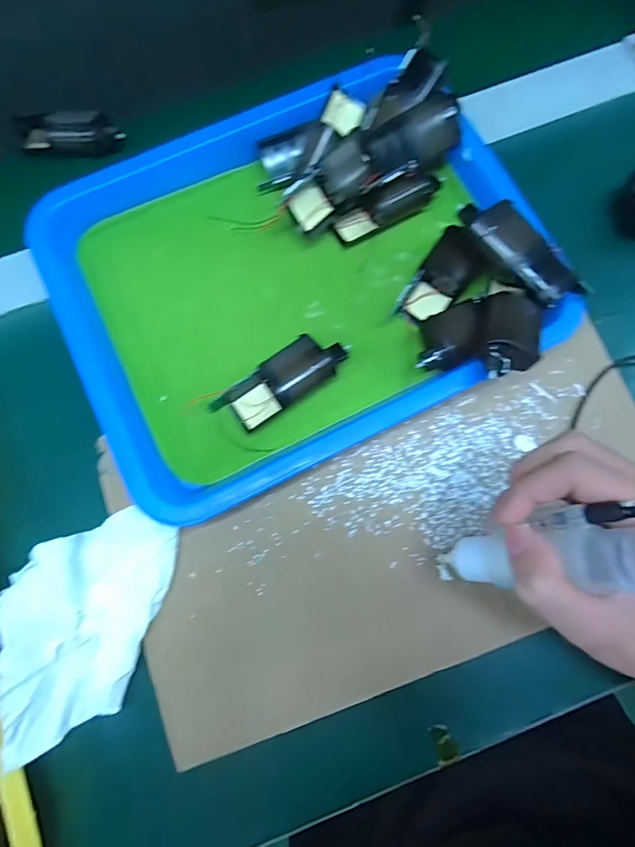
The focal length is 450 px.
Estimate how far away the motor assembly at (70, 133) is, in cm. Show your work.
Edge pixels: (18, 133), (125, 133)
True span ≈ 8.9 cm
Span in the image = 125 − 18 = 107 px
Depth = focal length × true span / span in the image = 450 × 8.9 / 107 = 37.4 cm
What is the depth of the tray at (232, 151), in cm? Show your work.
Edge pixels: (80, 383), (523, 196)
True span ≈ 34.4 cm
Span in the image = √((523 − 80)² + (383 − 196)²) = 481 px
Depth = focal length × true span / span in the image = 450 × 34.4 / 481 = 32.2 cm
